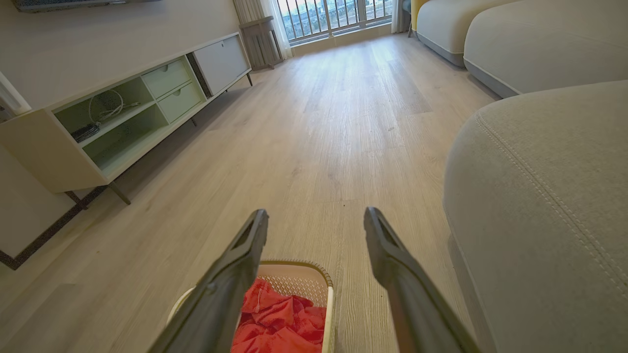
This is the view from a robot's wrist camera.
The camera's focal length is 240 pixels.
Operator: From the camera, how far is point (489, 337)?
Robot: 43.4 centimetres.
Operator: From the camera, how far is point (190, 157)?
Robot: 152.1 centimetres.
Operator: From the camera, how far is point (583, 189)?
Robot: 22.8 centimetres.
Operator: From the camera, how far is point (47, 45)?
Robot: 119.0 centimetres.
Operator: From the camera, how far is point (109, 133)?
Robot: 144.8 centimetres.
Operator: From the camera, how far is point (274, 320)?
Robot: 47.9 centimetres.
